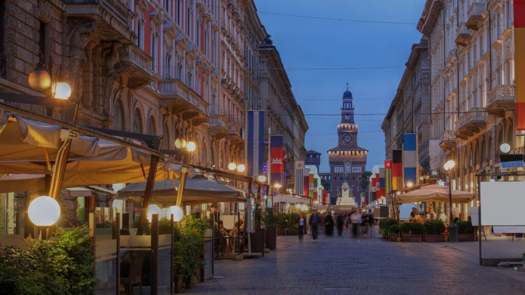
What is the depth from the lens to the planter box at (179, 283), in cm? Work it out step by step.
Edges: (178, 274), (178, 292)
Actual size across the line of sight ≈ 35.9 cm
Apparent size = 292 - 274 = 18 px
Focal length ≈ 810 px
Depth = focal length · actual size / apparent size = 810 · 35.9 / 18 = 1615.5 cm
